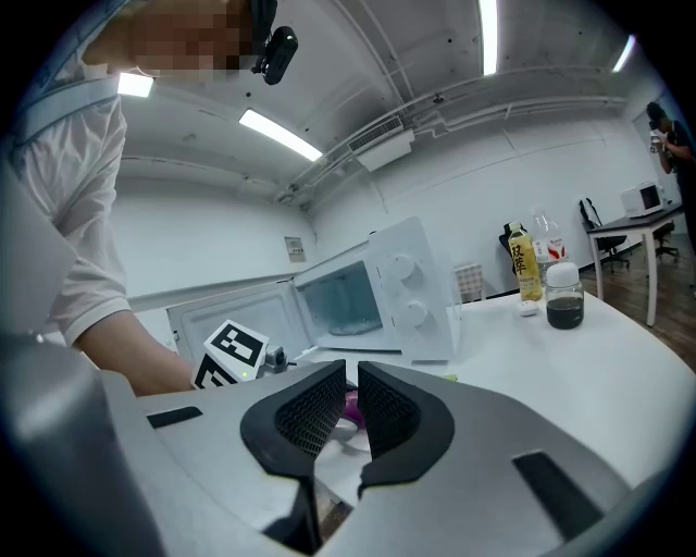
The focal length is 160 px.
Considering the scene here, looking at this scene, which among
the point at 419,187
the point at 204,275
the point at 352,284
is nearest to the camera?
the point at 352,284

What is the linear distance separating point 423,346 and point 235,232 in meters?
2.871

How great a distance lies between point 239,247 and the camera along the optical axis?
2250 mm

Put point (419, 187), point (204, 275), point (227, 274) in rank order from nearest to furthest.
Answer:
point (204, 275) < point (227, 274) < point (419, 187)

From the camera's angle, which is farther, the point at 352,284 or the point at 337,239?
the point at 337,239

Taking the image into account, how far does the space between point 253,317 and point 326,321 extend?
0.261 meters

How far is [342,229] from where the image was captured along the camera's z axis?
334.0 cm

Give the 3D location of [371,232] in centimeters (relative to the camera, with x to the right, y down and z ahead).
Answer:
(42.4, -94.1, 305.2)

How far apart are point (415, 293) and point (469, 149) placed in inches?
134.74

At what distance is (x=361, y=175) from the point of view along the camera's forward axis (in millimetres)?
2934

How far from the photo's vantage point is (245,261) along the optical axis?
90.24 inches

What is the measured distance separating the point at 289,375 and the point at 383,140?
9.866 feet

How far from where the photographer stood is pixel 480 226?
2.153 meters

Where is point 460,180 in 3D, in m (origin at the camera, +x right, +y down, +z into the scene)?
(1.838, -1.679, 2.164)

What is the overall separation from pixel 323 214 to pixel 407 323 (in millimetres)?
3665

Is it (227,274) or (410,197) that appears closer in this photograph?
(227,274)

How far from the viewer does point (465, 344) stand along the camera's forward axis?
0.929 feet

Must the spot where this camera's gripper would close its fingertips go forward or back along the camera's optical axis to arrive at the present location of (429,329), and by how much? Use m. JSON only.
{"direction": "forward", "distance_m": 0.137}

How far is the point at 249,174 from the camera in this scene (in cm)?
210.0

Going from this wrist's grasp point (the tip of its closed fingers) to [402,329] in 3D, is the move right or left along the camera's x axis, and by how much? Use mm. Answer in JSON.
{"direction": "right", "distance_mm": 102}

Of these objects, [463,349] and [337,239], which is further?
[337,239]

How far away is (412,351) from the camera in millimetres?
275

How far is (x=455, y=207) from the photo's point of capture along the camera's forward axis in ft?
7.543

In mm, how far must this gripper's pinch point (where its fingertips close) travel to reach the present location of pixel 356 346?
317

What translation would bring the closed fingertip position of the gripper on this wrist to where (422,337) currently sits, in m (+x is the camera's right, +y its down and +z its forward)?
(0.130, 0.041, 0.149)

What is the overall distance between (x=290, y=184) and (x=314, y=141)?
32.85 inches

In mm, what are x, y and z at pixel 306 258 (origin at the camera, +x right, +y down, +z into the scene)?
(-907, -491, 3397)
